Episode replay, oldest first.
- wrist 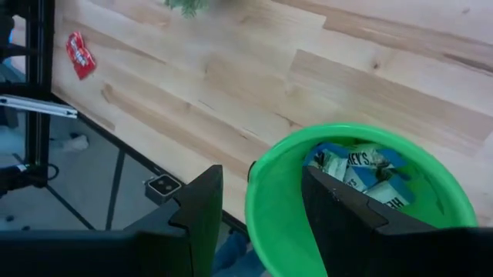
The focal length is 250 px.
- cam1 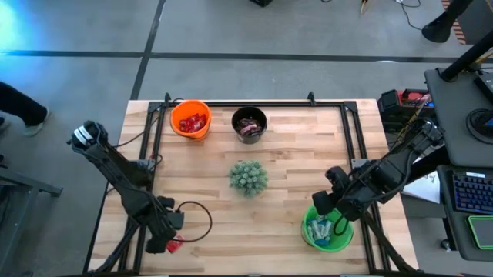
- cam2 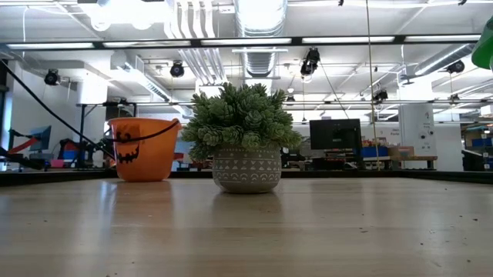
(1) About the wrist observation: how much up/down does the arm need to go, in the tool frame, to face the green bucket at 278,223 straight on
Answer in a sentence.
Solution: Go 4.8 inches down.
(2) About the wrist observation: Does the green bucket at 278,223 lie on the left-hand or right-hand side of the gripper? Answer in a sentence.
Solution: That's right.
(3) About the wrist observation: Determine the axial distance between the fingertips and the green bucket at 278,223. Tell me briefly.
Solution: The green bucket at 278,223: 4.8 inches.
